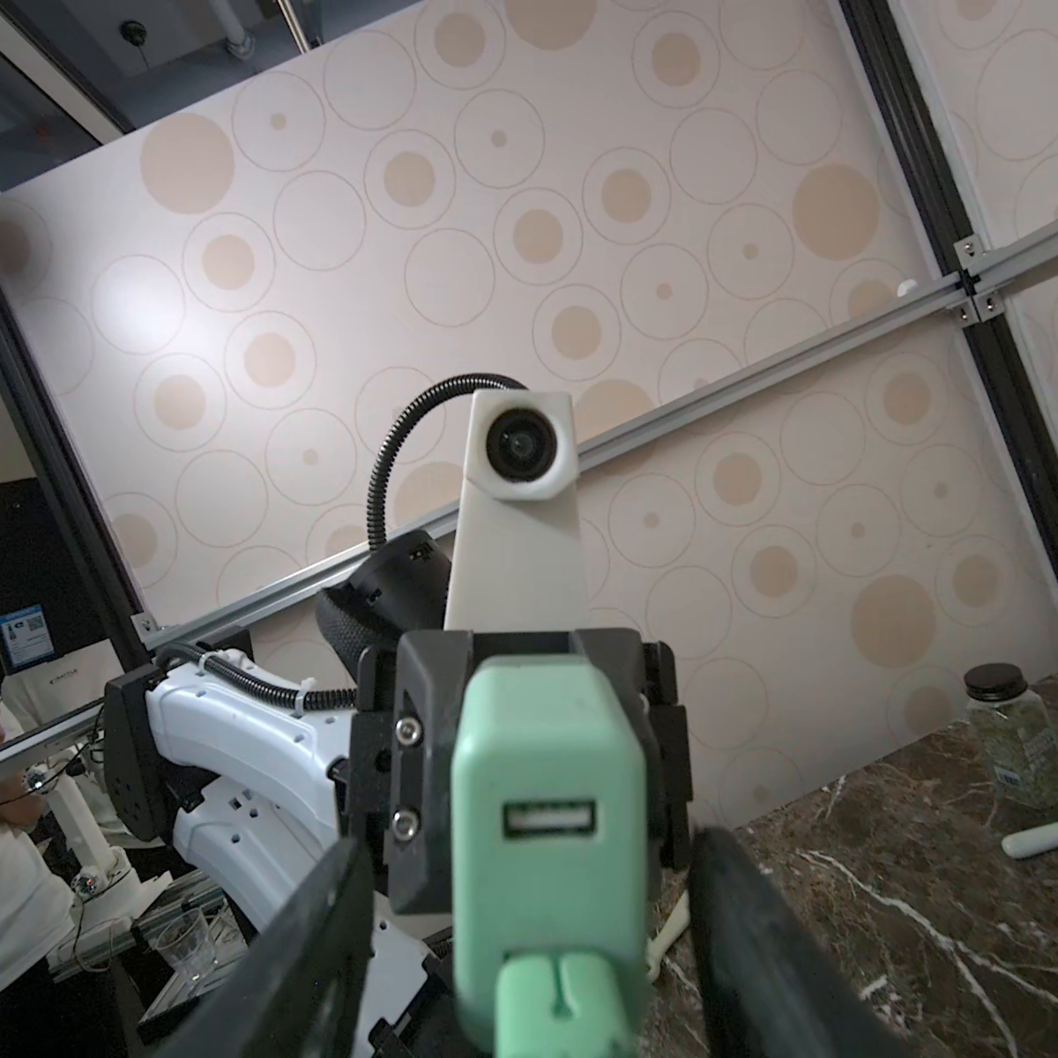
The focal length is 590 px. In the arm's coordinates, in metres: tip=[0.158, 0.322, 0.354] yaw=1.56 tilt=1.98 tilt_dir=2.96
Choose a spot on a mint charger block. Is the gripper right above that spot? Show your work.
Mint charger block: at (547, 733)
Where the gripper would land: (525, 861)
Error right in the image ≈ 0.011 m
Error up in the image ≈ -0.015 m, after correcting for the viewing angle (in raw pixels, the point is above the landing spot)
Image right, in the arm's axes = (cos(yaw), sin(yaw)) = (cos(1.56), sin(1.56)) = (0.011, 1.000)
Image up, in the arm's axes = (-sin(yaw), cos(yaw)) = (-1.000, 0.011)
Move = error right · image right + error up · image up = 0.011 · (0.011, 1.000) + (-0.015) · (-1.000, 0.011) = (0.015, 0.011) m
New position = tip + move = (0.158, 0.322) + (0.015, 0.011) = (0.173, 0.333) m
Length of the move = √(0.015² + 0.011²) = 0.019 m
Lined up (within 0.02 m)? 0.019 < 0.02, so yes
